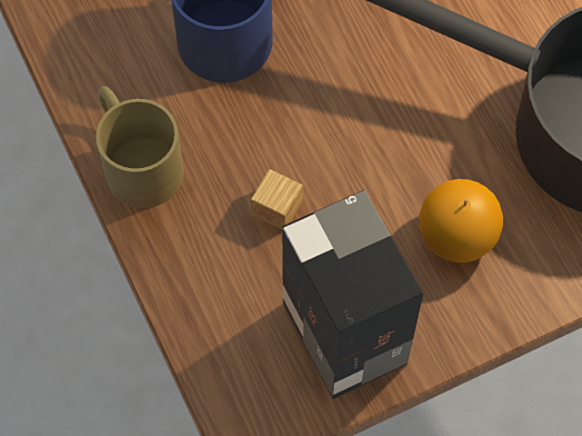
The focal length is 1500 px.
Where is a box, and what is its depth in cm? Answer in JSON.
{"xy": [349, 293], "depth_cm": 112.7}
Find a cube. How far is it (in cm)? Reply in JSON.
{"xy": [276, 199], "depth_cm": 130.7}
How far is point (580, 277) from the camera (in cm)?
131.4
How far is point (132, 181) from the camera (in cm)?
129.0
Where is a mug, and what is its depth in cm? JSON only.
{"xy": [139, 146], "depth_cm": 136.2}
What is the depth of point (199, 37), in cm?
132.7
